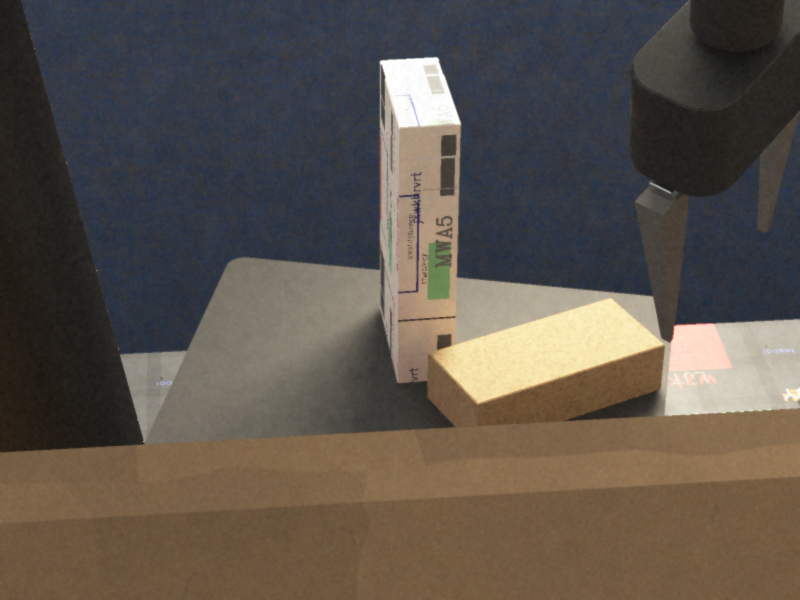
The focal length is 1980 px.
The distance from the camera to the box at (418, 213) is 115.7 cm.
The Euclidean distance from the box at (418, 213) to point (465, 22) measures 40.8 cm.
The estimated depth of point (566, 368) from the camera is 117.7 cm.
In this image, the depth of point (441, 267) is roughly 117.9 cm.
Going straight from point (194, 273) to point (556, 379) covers 53.2 cm.
